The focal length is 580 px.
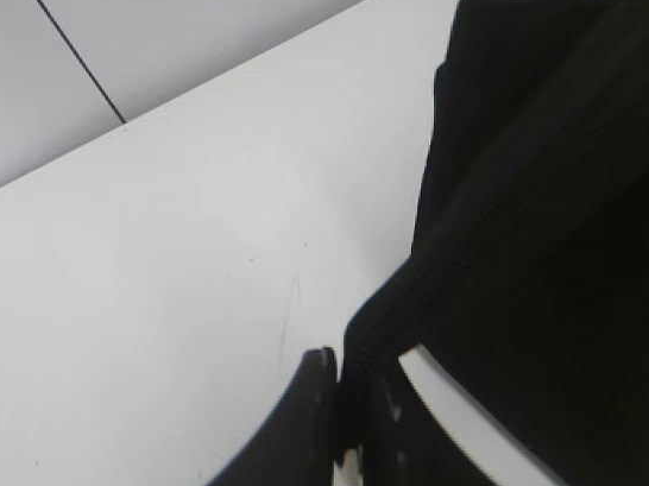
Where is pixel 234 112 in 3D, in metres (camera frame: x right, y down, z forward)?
(-0.063, -0.093, 0.416)

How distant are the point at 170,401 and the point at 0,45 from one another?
9.82 inches

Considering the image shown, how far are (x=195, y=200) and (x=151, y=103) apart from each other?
117mm

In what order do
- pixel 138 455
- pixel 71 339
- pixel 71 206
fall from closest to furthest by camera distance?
pixel 138 455 < pixel 71 339 < pixel 71 206

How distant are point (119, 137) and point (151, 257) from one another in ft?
0.388

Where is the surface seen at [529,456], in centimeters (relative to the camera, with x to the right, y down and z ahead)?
(8.8, 9.2, 25.2)

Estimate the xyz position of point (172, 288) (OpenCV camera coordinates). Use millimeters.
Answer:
(-88, 26, 342)

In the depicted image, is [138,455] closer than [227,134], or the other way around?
[138,455]

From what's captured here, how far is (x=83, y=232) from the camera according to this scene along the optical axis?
38.2 centimetres

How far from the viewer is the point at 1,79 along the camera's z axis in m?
0.387

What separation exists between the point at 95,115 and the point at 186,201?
11.7 cm

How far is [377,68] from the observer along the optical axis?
0.408m

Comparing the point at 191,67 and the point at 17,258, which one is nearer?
the point at 17,258

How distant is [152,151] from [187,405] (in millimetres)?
191

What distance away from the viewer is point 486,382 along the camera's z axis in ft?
0.875

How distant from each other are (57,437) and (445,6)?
0.376 metres

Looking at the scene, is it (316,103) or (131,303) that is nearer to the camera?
(131,303)

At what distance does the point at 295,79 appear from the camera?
0.421 metres

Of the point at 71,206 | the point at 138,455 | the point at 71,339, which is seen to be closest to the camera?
the point at 138,455

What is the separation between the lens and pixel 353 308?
12.17 inches

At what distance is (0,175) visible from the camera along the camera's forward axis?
1.410 ft

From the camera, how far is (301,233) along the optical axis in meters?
0.343

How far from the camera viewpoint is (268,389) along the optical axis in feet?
0.967
